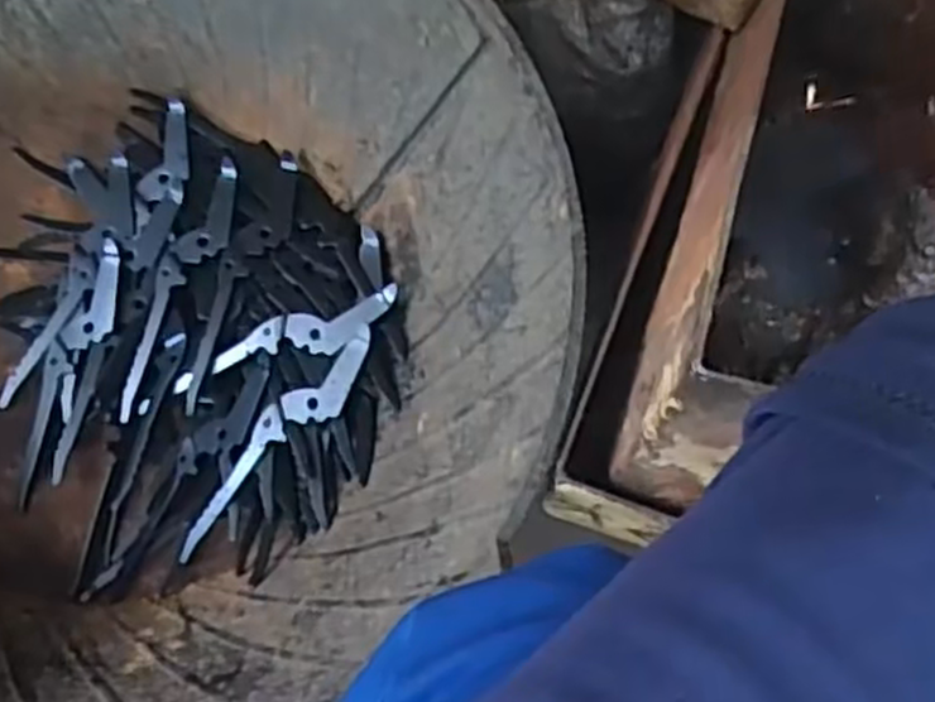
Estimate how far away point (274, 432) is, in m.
0.51
